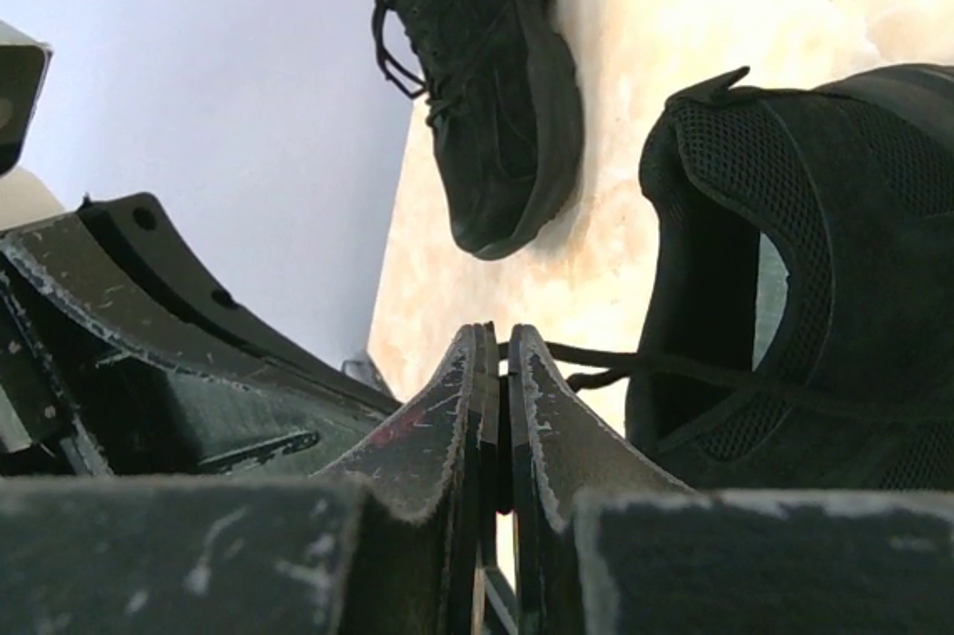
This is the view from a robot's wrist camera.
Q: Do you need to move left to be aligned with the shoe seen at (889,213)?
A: Nope.
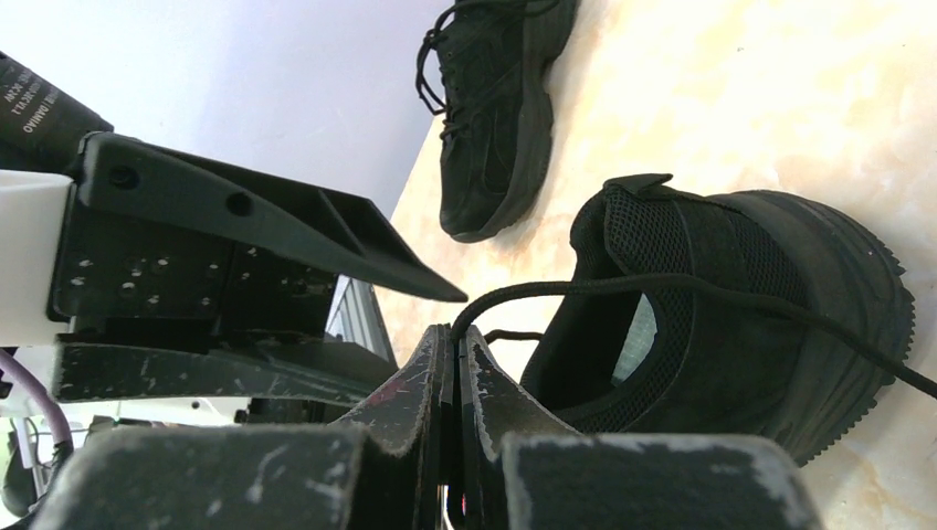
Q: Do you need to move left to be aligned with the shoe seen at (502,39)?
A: Nope.
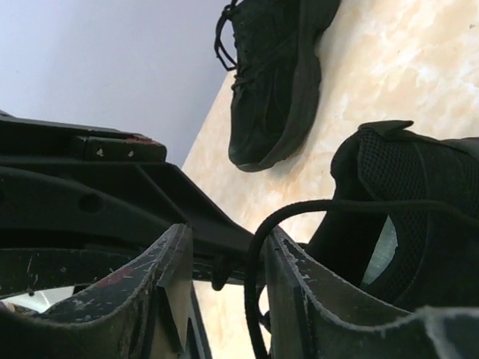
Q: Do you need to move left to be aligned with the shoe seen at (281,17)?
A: Nope.
